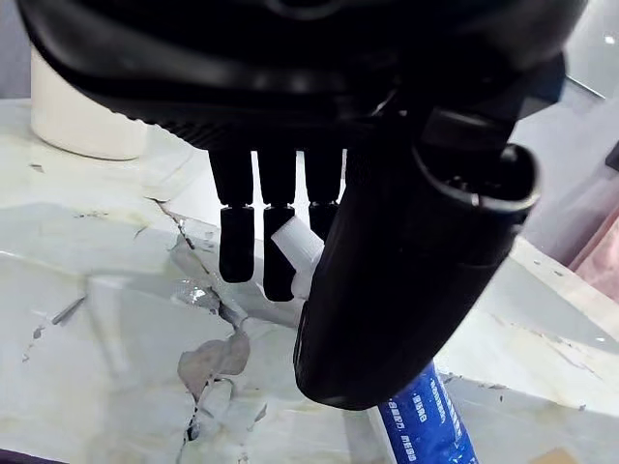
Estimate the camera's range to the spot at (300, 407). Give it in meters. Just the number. 0.145
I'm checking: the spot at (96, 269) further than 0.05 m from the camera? yes
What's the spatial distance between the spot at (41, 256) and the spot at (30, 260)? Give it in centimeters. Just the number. 0.3
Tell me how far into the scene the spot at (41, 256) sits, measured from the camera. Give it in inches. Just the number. 4.3
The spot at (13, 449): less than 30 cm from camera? yes
